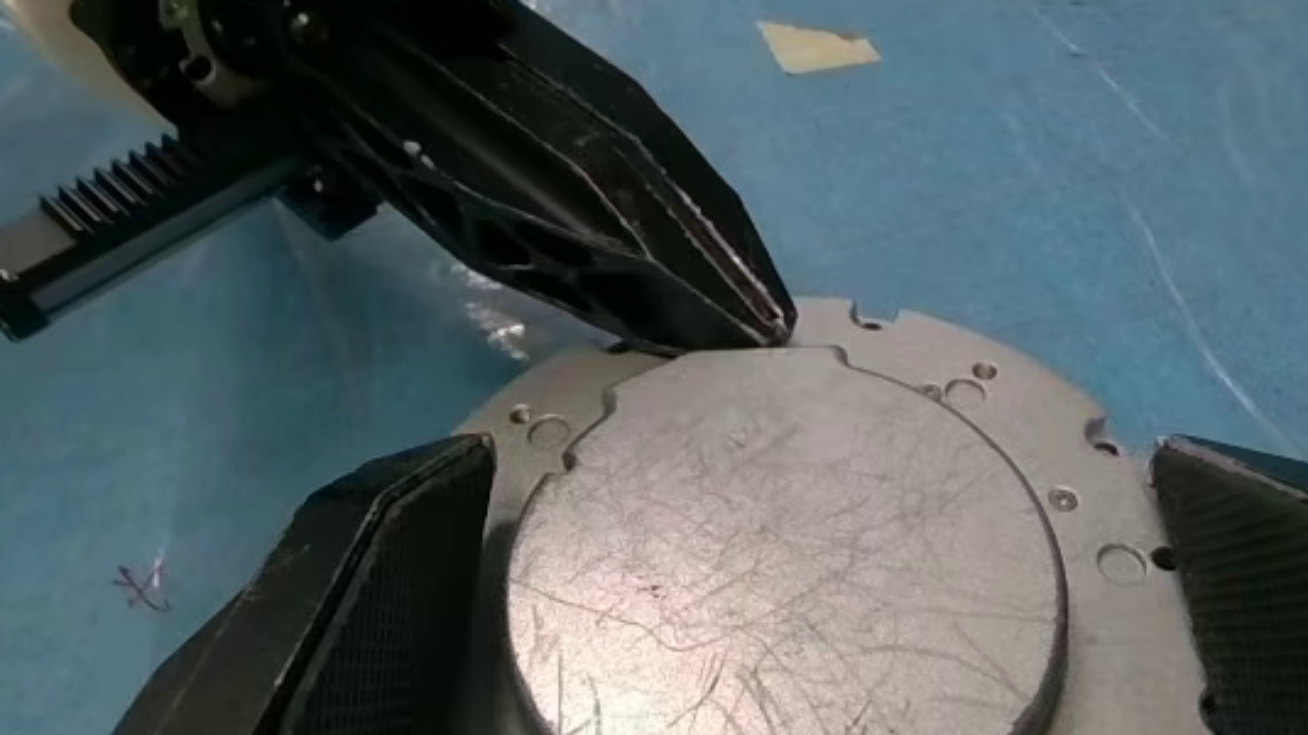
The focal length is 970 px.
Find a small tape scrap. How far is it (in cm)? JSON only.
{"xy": [816, 47], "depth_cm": 24.0}
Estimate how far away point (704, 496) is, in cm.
9.4
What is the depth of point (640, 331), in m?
0.12
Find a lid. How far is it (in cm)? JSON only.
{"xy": [787, 601], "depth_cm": 8.6}
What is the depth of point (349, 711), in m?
0.07
